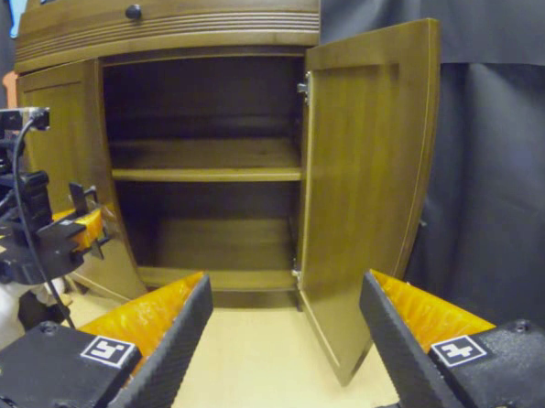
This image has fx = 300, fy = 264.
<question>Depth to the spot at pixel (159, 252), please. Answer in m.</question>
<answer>roughly 0.716 m</answer>
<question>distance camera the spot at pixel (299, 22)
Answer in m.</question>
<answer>roughly 0.353 m</answer>
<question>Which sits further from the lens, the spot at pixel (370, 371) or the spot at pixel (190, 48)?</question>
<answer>the spot at pixel (370, 371)</answer>
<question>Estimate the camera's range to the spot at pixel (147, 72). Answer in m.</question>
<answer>roughly 0.710 m</answer>
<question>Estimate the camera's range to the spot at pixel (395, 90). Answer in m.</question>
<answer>roughly 0.185 m</answer>
